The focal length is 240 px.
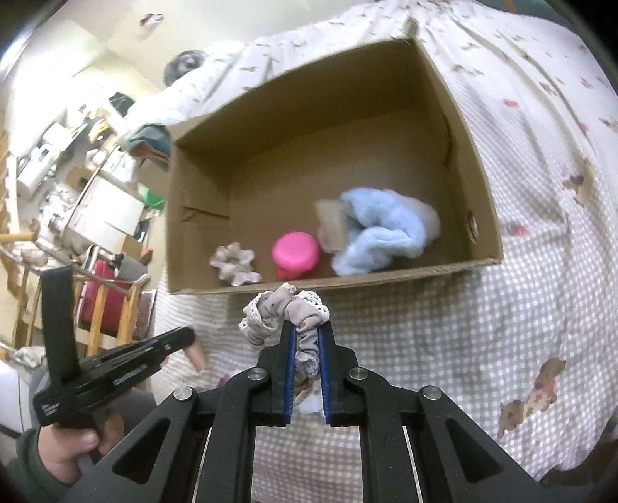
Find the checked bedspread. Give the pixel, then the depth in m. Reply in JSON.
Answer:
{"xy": [443, 329], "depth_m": 0.152}

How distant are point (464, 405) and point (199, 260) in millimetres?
296

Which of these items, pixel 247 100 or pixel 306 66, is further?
pixel 247 100

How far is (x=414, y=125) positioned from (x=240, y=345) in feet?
0.998

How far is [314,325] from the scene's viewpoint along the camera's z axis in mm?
112

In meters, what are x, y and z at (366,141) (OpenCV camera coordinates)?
(0.065, -0.137, 0.226)

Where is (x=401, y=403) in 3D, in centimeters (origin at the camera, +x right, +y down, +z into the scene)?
(3.1, 4.5, 6.5)

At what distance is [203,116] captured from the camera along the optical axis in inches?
10.79

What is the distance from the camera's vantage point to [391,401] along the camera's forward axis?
0.201 ft

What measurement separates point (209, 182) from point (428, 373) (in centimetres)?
31.7

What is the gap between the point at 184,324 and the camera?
30.7 cm

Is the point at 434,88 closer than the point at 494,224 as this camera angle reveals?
No

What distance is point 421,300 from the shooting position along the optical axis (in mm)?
167

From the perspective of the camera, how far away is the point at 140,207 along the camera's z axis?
2.240 metres

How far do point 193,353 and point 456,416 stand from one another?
0.230 meters

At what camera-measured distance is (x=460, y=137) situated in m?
0.112

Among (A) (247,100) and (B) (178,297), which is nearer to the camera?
(A) (247,100)

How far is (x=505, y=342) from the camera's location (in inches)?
4.71

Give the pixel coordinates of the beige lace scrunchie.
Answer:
(287,309)
